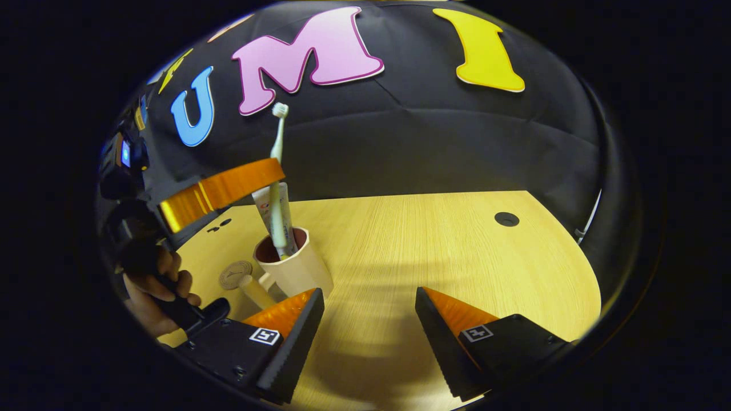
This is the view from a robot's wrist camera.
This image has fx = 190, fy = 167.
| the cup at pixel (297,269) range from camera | 17.0cm |
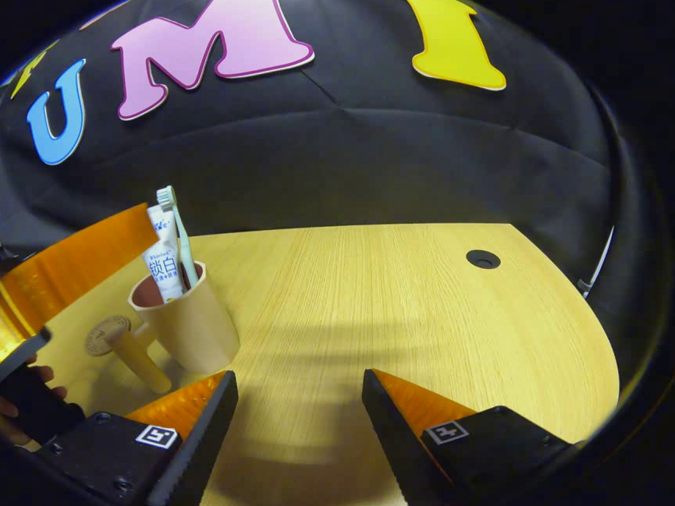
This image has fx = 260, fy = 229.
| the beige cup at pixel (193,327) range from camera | 15.9cm |
